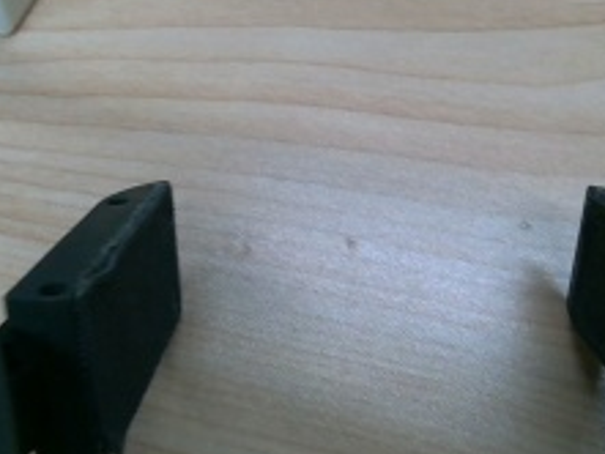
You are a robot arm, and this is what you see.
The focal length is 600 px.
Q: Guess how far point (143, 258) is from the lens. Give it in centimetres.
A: around 7.9 cm
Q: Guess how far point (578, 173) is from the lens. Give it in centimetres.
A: around 11.5 cm
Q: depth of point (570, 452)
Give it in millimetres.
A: around 93 mm
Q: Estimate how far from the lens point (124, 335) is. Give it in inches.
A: around 2.9 in
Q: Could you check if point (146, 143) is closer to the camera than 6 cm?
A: nope
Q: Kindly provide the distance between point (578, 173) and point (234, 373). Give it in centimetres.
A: around 7.6 cm
